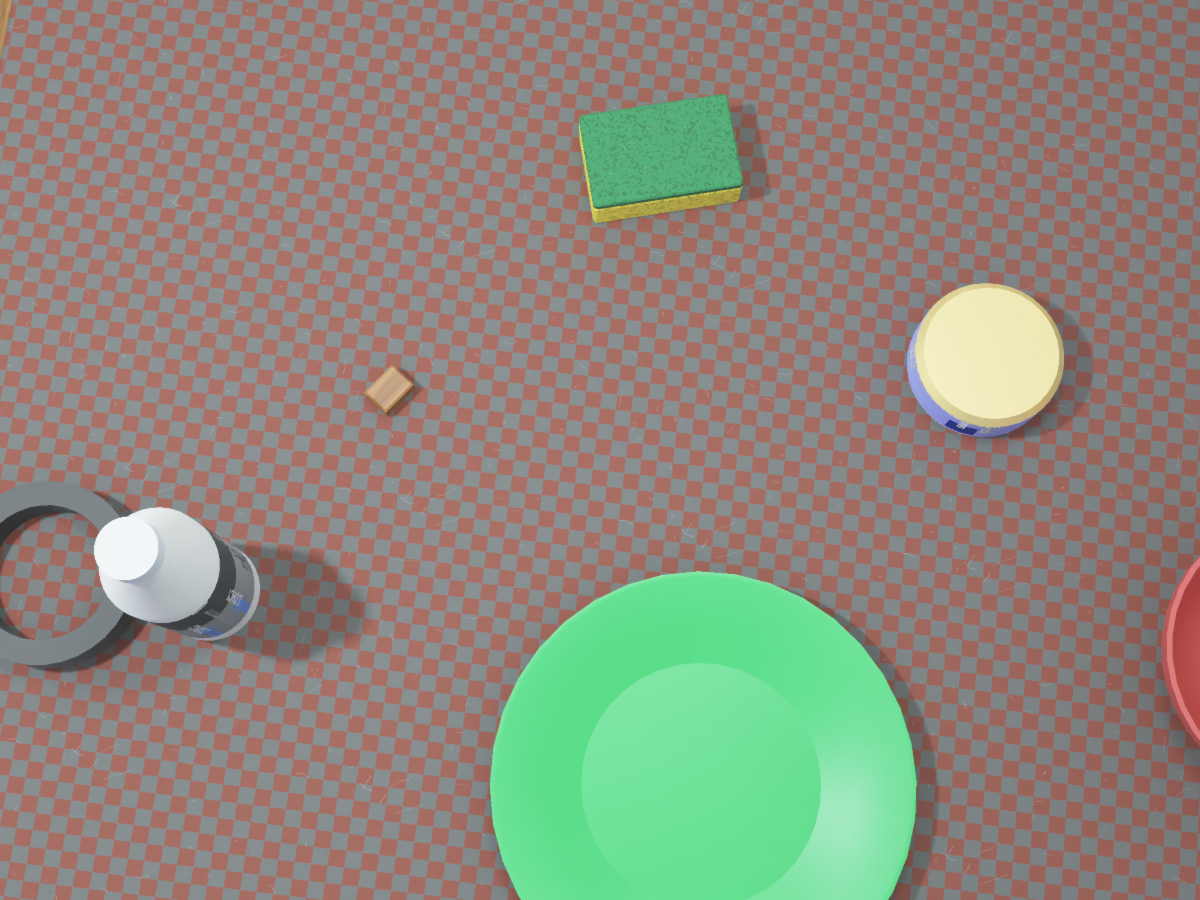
**Question:** Report the point-to-point distance between the block at [390, 390] and the bottle at [176, 574].
**Answer:** ~7.8 inches.

**Question:** Estimate how far from the lens the block at [390, 390] is.
**Answer:** ~37.4 inches.

**Question:** Is the surface at [117, 386] more in the foreground than the bottle at [176, 574]? Yes or no?
**Answer:** No.

**Question:** Give me the range from the camera to the surface at [638, 683].
**Answer:** ~36.3 inches.

**Question:** What's the depth of the plate at [702, 753] in this frame?
**Answer:** ~36.0 inches.

**Question:** Does the surface at [33, 394] fall at a range of less than 51 inches from the camera? Yes or no?
**Answer:** Yes.

**Question:** If I'm looking through this camera, how far away is the surface at [164, 254]?
**Answer:** ~38.5 inches.

